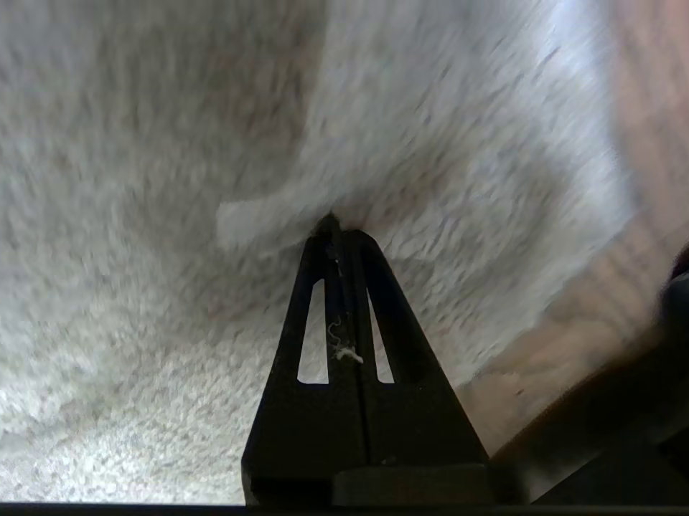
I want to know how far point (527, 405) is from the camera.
The depth is 27.4cm.
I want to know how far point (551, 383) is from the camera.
The depth is 26.6cm.
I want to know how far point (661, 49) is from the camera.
The depth is 15.0cm.
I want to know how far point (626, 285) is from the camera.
The depth is 22.6cm.
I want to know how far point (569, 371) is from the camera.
The depth is 26.4cm.
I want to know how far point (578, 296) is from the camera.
The depth is 21.9cm.
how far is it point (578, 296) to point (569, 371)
Somewhere around 6.6cm.
